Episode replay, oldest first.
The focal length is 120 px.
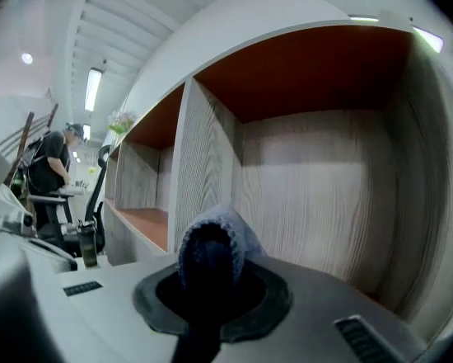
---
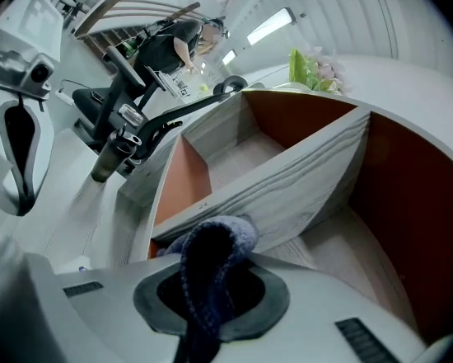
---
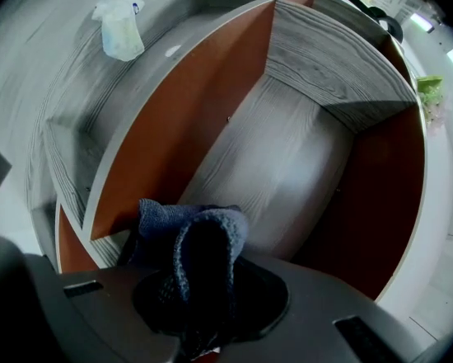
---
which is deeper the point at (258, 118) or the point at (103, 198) point at (258, 118)
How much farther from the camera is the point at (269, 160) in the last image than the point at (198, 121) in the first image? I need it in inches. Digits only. 2.0
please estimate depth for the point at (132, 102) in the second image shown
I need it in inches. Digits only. 26.5
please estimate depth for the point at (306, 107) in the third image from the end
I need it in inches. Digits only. 6.3
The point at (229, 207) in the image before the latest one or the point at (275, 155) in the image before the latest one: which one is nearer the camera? point at (229, 207) in the image before the latest one
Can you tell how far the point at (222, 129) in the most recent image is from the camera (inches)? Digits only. 7.4
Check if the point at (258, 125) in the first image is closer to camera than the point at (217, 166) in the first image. no
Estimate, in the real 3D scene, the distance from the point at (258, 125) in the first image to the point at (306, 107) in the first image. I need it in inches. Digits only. 3.4
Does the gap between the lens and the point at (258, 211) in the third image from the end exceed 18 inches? no
